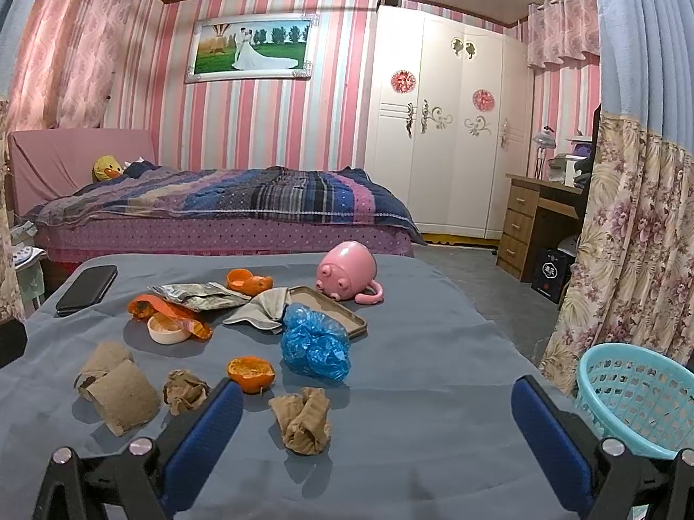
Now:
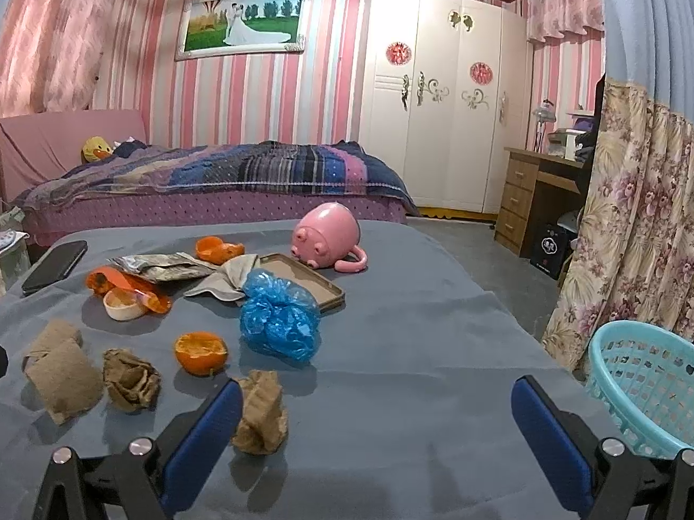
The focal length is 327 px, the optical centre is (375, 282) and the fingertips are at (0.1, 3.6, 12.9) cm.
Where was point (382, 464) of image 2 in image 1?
[407, 460]
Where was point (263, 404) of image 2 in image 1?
[317, 413]
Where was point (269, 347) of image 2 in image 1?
[309, 369]
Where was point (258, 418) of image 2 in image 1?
[314, 424]
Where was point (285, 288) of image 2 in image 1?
[320, 320]
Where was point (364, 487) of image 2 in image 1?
[393, 478]
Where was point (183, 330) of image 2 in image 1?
[231, 354]
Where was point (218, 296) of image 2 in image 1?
[255, 325]
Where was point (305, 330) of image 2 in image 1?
[340, 355]
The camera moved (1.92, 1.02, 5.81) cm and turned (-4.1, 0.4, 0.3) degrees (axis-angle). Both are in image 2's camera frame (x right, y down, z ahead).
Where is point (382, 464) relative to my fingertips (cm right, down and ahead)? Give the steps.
Same point in image 1: (407, 460)
Lens distortion: too large to triangulate
Estimated depth ≈ 17.7 cm
Right of the camera ≈ 0.5 cm
Down from the camera ≈ 11.1 cm
Offset = (right, down, depth) − fingertips = (0.5, 11.1, 17.7) − (0.1, 3.6, 12.9) = (0.4, 7.5, 4.8) cm
Is that point where the fingertips would close? no
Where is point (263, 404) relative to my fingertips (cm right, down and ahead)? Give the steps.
Same point in image 1: (317, 413)
Lens distortion: too large to triangulate
Estimated depth ≈ 16.4 cm
Right of the camera ≈ -6.1 cm
Down from the camera ≈ 6.7 cm
Offset = (right, down, depth) − fingertips = (-6.1, 6.7, 16.4) − (0.1, 3.6, 12.9) = (-6.2, 3.1, 3.5) cm
Is that point where the fingertips would close? no
